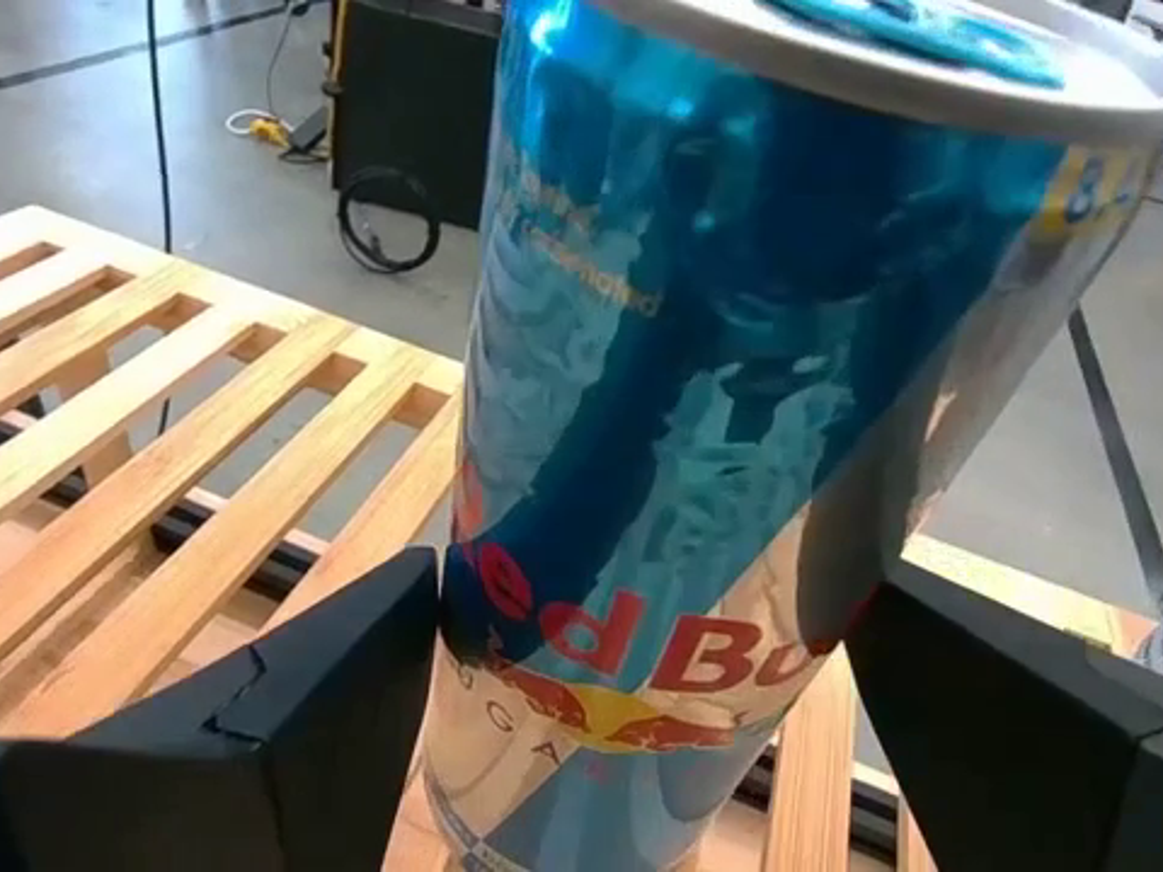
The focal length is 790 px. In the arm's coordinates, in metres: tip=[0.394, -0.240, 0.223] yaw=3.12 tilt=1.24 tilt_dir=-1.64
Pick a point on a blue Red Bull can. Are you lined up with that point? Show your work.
Blue Red Bull can: at (749, 412)
Where the gripper would land if it went straight down: (582, 788)
Gap right in the picture ≈ -0.004 m
Gap up in the picture ≈ -0.022 m, ignoring height (the point only appears above the landing spot because of the viewpoint)
Picture right, in the arm's axes = (cos(yaw), sin(yaw)) = (cos(3.12), sin(3.12)) = (-1.000, 0.022)
Picture up, in the arm's axes = (-sin(yaw), cos(yaw)) = (-0.022, -1.000)
Move = gap right × picture right + gap up × picture up = -0.004 × (-1.000, 0.022) + (-0.022) × (-0.022, -1.000) = (0.004, 0.022) m
Goal = tip + move = (0.394, -0.240) + (0.004, 0.022) = (0.398, -0.218) m
Distance to move = √(0.004² + 0.022²) = 0.022 m
Lined up (within 0.02 m)? 0.022 ≥ 0.02, so no
